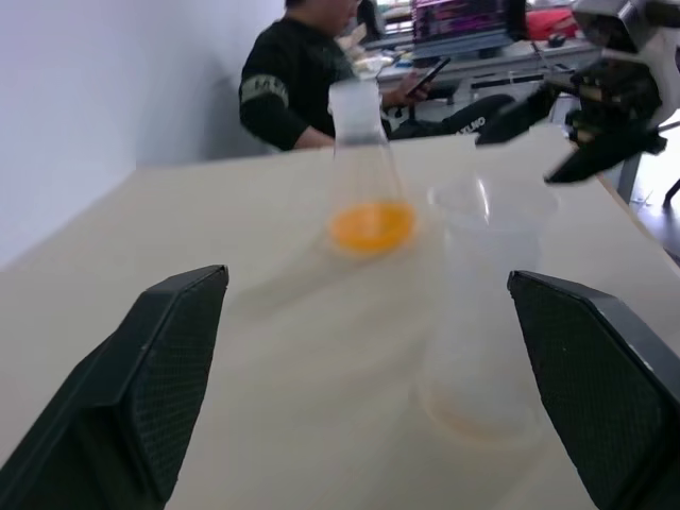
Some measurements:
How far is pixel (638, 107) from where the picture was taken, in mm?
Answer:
289 millimeters.
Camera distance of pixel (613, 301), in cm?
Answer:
7.5 centimeters.
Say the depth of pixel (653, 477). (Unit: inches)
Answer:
2.4 inches.
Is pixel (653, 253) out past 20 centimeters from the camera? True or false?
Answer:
True.
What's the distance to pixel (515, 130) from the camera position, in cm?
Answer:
34.7 centimeters.
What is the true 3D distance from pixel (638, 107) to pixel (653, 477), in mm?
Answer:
313 millimeters.
